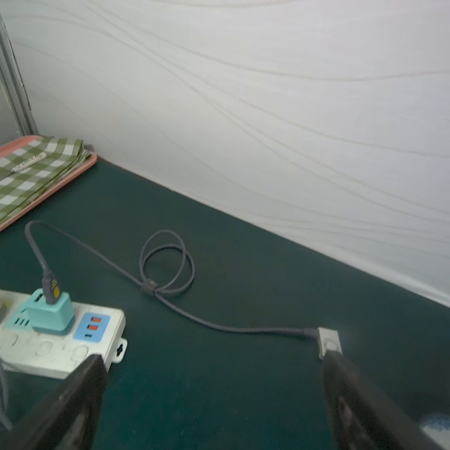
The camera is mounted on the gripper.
**Question:** Quick one: fingertip distance to the teal adapter located at column 51, row 318?
**Answer:** 28.3 centimeters away.

**Question:** From fingertips to the white power strip located at column 33, row 353, what's the distance?
**Answer:** My estimate: 30.8 centimeters.

